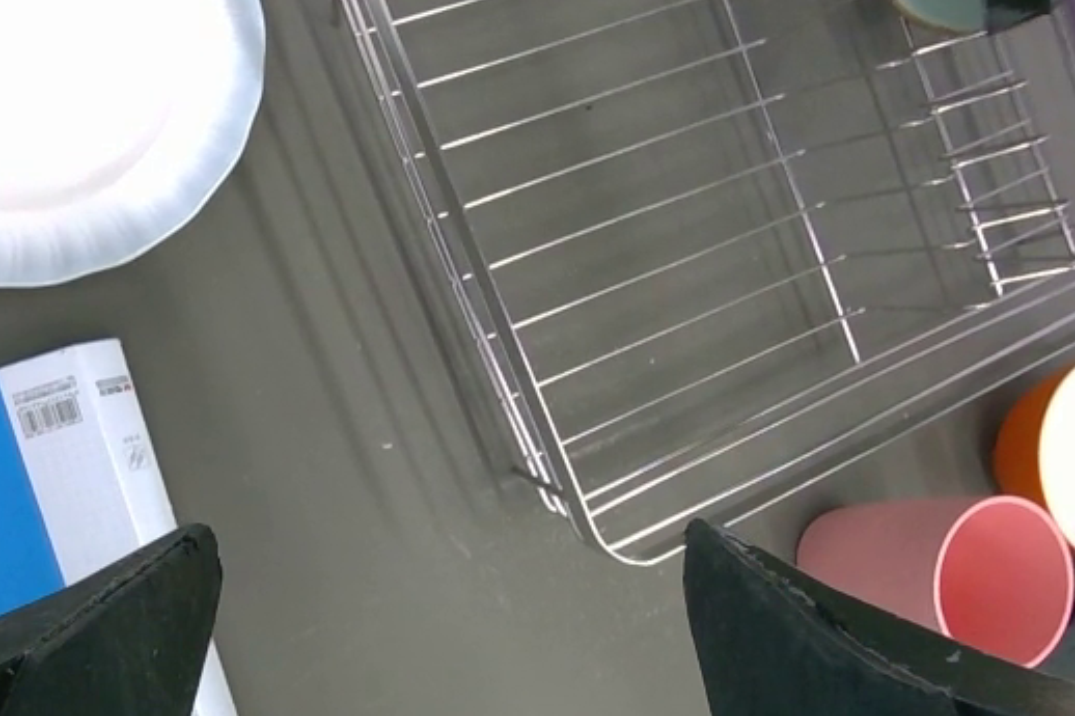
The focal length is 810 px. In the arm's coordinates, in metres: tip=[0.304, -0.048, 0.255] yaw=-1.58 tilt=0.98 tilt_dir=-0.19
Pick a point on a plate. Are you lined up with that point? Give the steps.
Plate: at (5, 111)
Spot straight below the gripper: (328, 522)
Gap right in the picture ≈ -0.138 m
Gap up in the picture ≈ 0.173 m
Picture right, in the arm's axes = (cos(yaw), sin(yaw)) = (cos(-1.58), sin(-1.58)) = (-0.009, -1.000)
Picture up, in the arm's axes = (-sin(yaw), cos(yaw)) = (1.000, -0.009)
Move = gap right × picture right + gap up × picture up = -0.138 × (-0.009, -1.000) + 0.173 × (1.000, -0.009) = (0.174, 0.136) m
Goal = tip + move = (0.304, -0.048) + (0.174, 0.136) = (0.478, 0.088) m
Distance to move = √(0.174² + 0.136²) = 0.221 m
Lined up (within 0.02 m)? 0.221 ≥ 0.02, so no
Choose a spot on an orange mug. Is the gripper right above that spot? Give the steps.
Orange mug: at (1046, 436)
Spot straight below the gripper: (328, 522)
Gap right in the picture ≈ 0.379 m
Gap up in the picture ≈ 0.041 m
Picture right, in the arm's axes = (cos(yaw), sin(yaw)) = (cos(-1.58), sin(-1.58)) = (-0.009, -1.000)
Picture up, in the arm's axes = (-sin(yaw), cos(yaw)) = (1.000, -0.009)
Move = gap right × picture right + gap up × picture up = 0.379 × (-0.009, -1.000) + 0.041 × (1.000, -0.009) = (0.038, -0.379) m
Goal = tip + move = (0.304, -0.048) + (0.038, -0.379) = (0.342, -0.427) m
Distance to move = √(0.038² + (-0.379)²) = 0.381 m
Lined up (within 0.02 m)? 0.381 ≥ 0.02, so no
